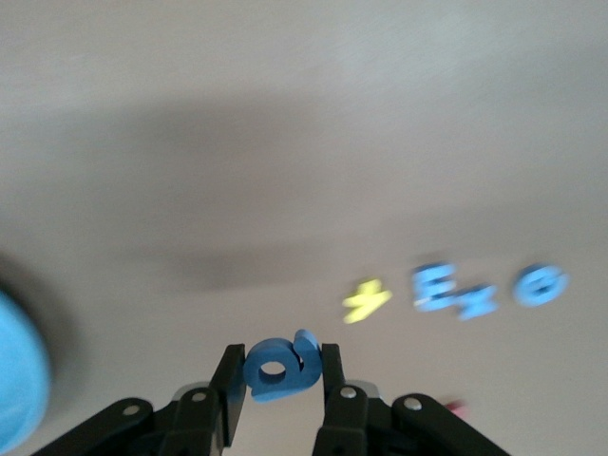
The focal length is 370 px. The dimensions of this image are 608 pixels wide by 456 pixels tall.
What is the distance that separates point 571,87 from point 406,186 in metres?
0.122

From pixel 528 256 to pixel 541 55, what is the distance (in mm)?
142

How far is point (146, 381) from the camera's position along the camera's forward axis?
315mm

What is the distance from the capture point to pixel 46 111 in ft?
0.776

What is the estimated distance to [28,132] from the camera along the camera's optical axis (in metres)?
0.241

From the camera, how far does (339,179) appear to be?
0.257m

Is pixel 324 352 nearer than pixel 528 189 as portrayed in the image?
Yes

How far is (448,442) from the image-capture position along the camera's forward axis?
9.1 cm

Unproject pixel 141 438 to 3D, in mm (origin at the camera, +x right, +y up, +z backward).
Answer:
(-47, -59, -103)

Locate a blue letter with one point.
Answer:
(275, 373)

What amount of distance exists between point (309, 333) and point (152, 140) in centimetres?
17.2

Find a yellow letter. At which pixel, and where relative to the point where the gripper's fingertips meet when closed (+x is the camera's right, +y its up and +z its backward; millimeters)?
[365,300], offset (56, 5, -118)

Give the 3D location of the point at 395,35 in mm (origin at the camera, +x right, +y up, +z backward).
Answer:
(55, 120, -225)

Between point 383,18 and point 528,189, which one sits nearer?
point 383,18

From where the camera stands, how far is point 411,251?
0.911 feet

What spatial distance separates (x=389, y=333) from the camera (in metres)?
0.304

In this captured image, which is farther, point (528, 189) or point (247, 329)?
point (247, 329)

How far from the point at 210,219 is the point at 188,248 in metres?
0.029

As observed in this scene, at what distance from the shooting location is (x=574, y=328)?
0.306 m
